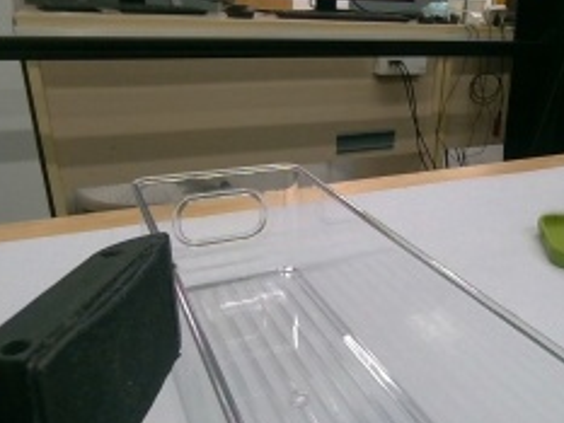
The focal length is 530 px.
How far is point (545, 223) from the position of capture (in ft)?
1.328

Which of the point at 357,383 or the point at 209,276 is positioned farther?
the point at 209,276

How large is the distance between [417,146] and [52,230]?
1.492m

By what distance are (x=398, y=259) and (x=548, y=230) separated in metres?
0.227

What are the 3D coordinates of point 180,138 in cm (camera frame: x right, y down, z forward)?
(-27.2, -20.0, 150.9)

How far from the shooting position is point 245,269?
1.155 ft

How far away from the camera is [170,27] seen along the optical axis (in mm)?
1382

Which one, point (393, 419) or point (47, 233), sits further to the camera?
point (47, 233)

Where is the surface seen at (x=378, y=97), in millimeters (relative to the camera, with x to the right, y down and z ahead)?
(313, -365, 1664)

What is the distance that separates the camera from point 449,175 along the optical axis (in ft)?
2.074

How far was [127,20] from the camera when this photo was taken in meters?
1.352

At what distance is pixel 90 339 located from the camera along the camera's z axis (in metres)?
0.071

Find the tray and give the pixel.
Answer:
[378, 378]

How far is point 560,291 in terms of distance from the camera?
1.057ft

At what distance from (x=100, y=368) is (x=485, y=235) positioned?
386 millimetres

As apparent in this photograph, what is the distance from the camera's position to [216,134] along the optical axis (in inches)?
60.59

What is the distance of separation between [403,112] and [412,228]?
4.486ft
